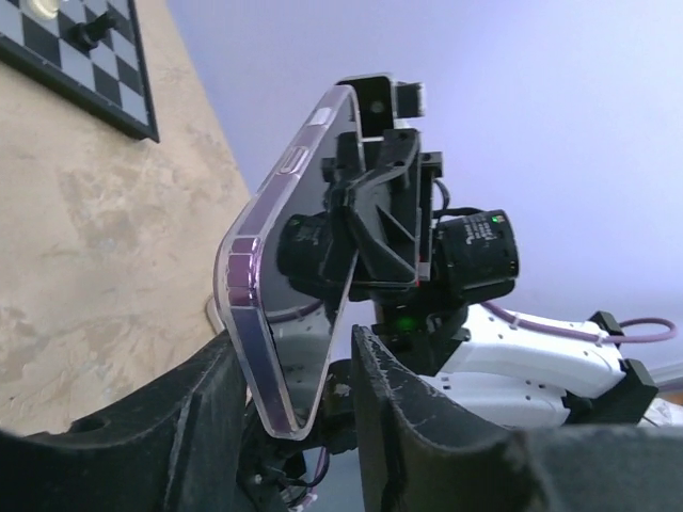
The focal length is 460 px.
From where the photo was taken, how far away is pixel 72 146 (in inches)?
15.45

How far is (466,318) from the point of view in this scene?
0.402 m

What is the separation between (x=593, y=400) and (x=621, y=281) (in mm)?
338

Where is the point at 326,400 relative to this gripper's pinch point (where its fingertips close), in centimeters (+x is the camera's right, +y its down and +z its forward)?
(-0.4, 13.2, 35.0)

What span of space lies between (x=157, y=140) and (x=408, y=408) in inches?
19.15

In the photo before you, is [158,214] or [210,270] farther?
[210,270]

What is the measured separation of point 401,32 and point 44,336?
0.608 meters

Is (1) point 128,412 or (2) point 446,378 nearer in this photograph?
(1) point 128,412

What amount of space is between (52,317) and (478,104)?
61.5cm

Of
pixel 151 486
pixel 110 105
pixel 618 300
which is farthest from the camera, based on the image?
pixel 618 300

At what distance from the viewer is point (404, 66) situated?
2.258 ft

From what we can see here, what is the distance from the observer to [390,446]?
0.228 feet

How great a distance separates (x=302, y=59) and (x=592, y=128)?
17.44 inches

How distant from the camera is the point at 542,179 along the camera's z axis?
2.321 feet

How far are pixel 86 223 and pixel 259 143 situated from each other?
0.402 m

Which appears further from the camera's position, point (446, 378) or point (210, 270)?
point (210, 270)

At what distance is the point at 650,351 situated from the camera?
755mm

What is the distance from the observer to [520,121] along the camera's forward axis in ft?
2.260

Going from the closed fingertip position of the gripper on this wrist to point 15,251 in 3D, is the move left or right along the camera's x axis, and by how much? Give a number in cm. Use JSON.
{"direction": "left", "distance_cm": 21.3}

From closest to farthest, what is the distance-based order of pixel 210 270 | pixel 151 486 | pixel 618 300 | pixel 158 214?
1. pixel 151 486
2. pixel 158 214
3. pixel 210 270
4. pixel 618 300

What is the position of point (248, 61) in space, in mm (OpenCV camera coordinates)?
(-147, -305, 713)

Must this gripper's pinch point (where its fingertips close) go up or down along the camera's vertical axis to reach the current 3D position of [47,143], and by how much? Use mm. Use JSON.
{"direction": "up", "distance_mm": 118}

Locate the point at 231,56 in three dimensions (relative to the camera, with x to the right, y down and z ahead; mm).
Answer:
(-174, -314, 714)

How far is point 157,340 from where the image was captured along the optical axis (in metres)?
0.416

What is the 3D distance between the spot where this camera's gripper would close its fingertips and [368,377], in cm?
5.1

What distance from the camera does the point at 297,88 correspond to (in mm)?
715

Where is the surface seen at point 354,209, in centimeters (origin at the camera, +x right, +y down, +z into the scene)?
(0.6, -2.1, 20.6)
